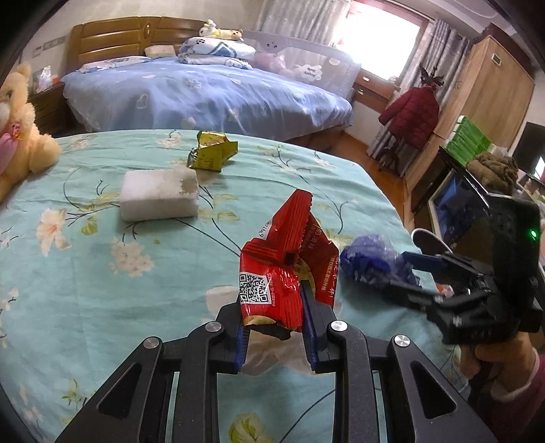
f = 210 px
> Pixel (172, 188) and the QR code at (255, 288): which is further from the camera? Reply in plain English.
Pixel (172, 188) is deeper.
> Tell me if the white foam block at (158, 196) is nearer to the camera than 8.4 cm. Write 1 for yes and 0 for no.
0
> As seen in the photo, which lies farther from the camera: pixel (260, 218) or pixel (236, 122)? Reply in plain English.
The farther one is pixel (236, 122).
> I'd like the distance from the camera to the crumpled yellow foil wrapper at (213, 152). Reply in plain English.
I'd estimate 25.3 cm.
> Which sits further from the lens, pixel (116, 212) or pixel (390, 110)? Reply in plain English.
That would be pixel (390, 110).
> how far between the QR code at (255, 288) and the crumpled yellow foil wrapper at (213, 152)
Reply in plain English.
roughly 21.5 cm
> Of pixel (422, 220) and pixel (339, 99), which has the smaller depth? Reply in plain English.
The nearer one is pixel (422, 220).
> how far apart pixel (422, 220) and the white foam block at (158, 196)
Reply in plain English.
It comes to 144.8 cm.
